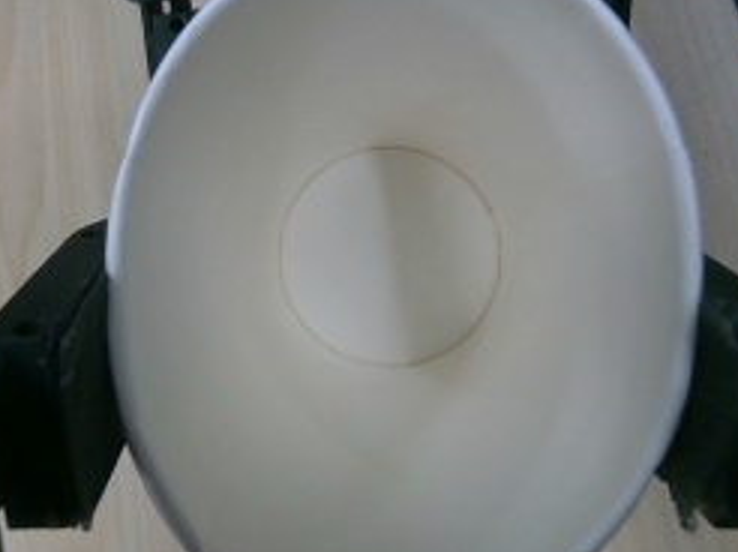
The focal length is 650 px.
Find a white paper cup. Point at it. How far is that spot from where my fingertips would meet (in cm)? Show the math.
Where the fingertips would meet: pixel (371, 245), depth ≈ 11.2 cm
White paper cup: pixel (397, 253), depth ≈ 14.7 cm
Ahead = object depth - fingertip depth = 14.7 - 11.2 = 3.5 cm
Right of the fingertips ≈ 0.9 cm
Down from the fingertips ≈ 0.4 cm
Straight-line distance = sqrt(ahead^2 + right^2 + down^2) = sqrt(3.5^2 + 0.9^2 + 0.4^2) = 3.6 cm
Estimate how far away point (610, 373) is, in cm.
8.4
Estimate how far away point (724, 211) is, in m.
0.181
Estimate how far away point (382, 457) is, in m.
0.104
